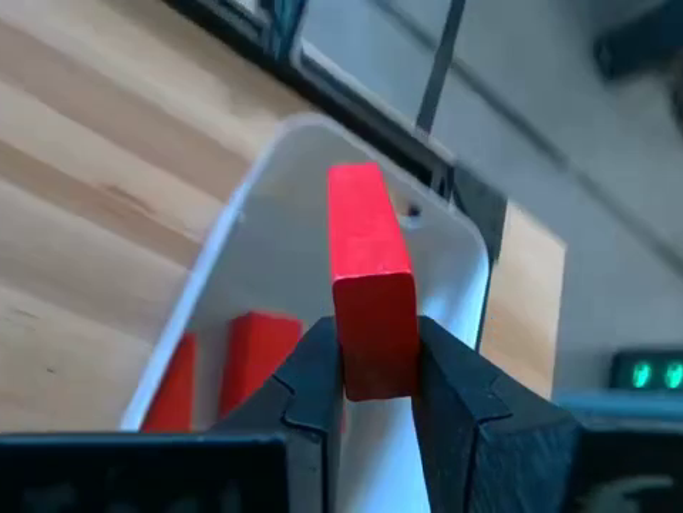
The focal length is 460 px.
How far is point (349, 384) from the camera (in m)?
0.09
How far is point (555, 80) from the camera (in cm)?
228.4
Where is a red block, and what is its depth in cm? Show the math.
Location: (369, 255)
Endpoints: (333, 284), (413, 277)
Span in the image = √((413 - 333)² + (284 - 277)²) = 80 px
Actual span ≈ 1.4 cm
Depth = focal length · actual span / span in the image = 460 · 1.4 / 80 = 8.1 cm
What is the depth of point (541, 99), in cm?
216.8
